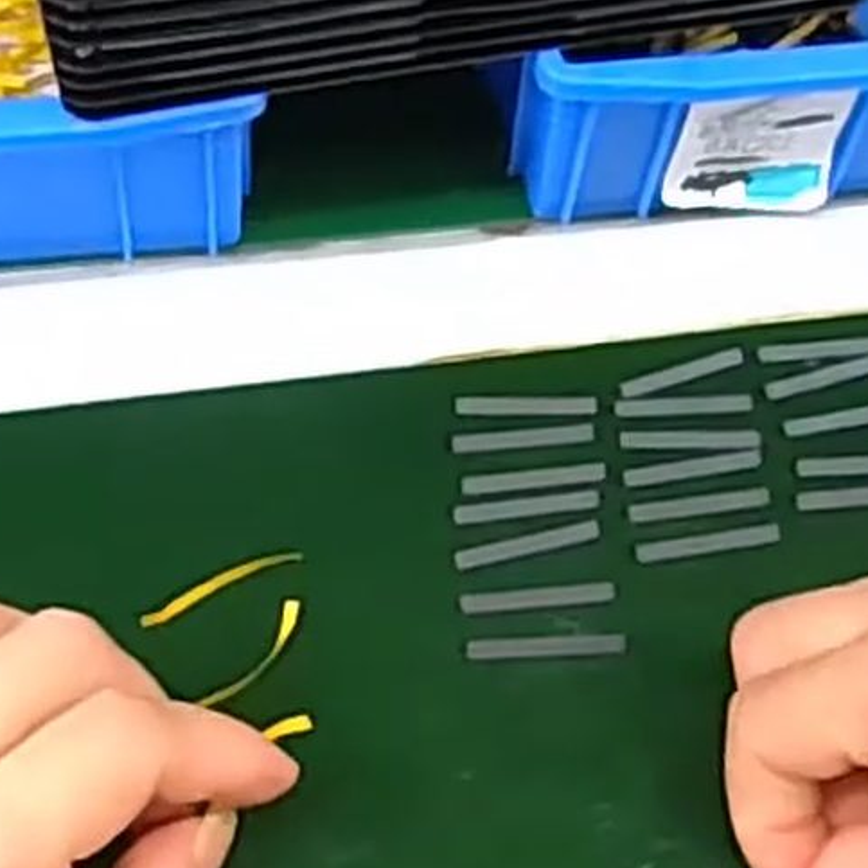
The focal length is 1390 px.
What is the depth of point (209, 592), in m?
0.32
